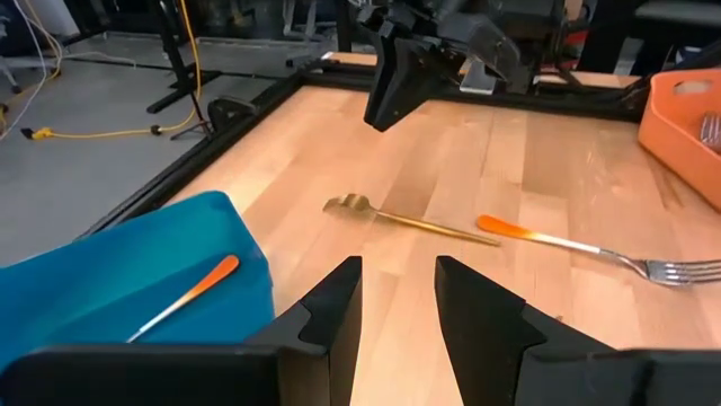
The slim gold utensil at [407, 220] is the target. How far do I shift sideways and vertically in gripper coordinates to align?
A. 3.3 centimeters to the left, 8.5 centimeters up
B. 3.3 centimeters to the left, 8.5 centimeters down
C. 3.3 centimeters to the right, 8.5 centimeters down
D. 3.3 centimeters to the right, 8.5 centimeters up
C
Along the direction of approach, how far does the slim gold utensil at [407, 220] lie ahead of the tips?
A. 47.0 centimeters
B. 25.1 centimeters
B
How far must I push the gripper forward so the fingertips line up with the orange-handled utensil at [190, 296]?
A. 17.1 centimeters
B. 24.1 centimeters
A
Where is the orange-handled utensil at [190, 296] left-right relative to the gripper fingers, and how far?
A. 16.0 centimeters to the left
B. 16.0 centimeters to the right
A
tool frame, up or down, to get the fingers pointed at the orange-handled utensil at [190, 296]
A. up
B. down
B
